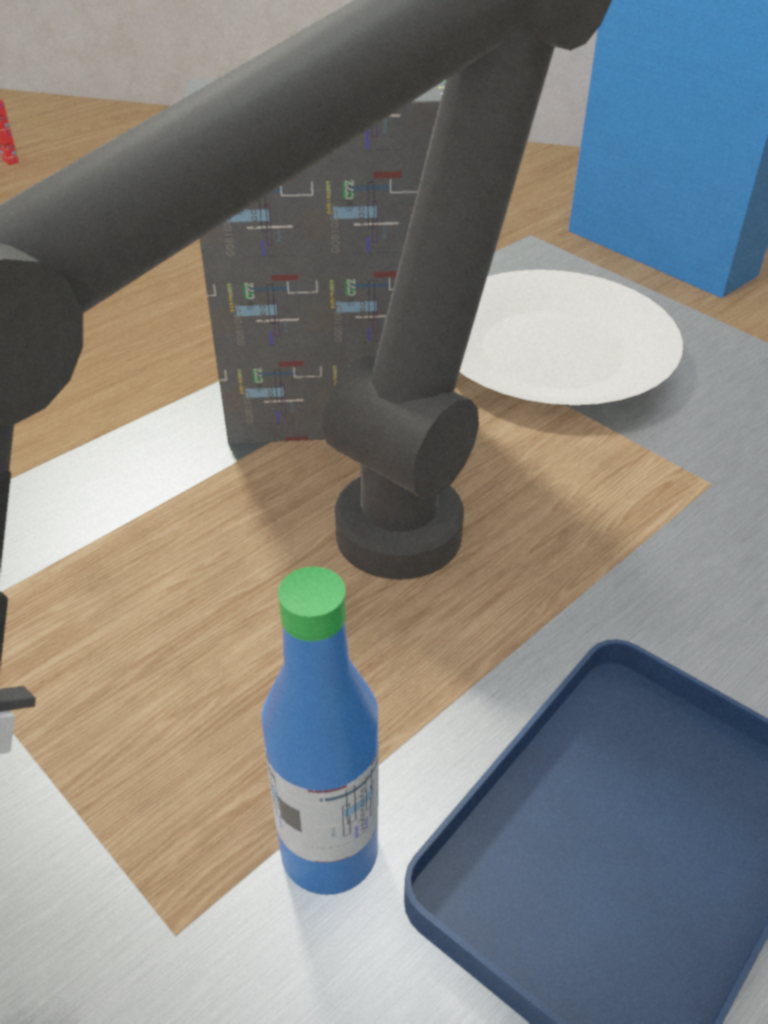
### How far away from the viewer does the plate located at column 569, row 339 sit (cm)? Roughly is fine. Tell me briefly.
The distance from the camera to the plate located at column 569, row 339 is 99 centimeters.

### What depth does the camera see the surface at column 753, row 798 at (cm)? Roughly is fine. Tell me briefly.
In camera coordinates, the surface at column 753, row 798 has a depth of 60 centimeters.

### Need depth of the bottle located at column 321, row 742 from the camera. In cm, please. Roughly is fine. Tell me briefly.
Measured from the camera, the bottle located at column 321, row 742 is 46 centimeters away.

